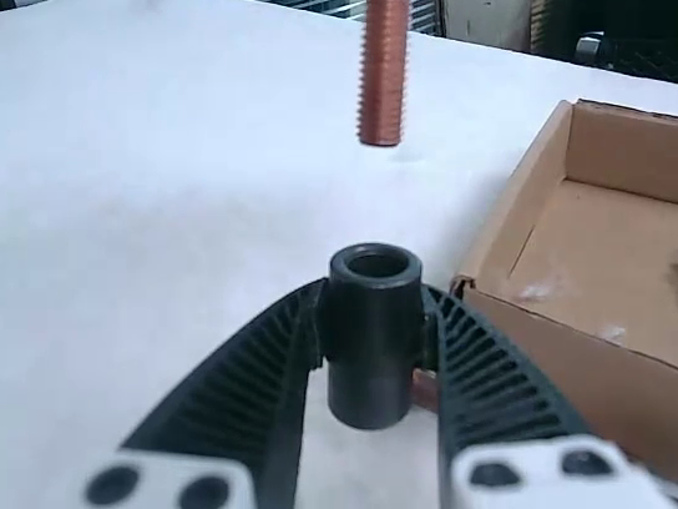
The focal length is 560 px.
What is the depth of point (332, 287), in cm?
11.6
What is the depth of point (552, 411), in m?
0.088
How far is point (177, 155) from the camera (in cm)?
29.9
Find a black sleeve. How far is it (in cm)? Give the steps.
Position in the image: (372, 341)
Edge pixels: (367, 244), (375, 429)
Size in pixels = √((375 − 367)² + (429 − 244)²) = 185 px
Actual size ≈ 4.0 cm
Distance = focal length × actual size / size in pixels = 560 × 4.0 / 185 = 12.1 cm
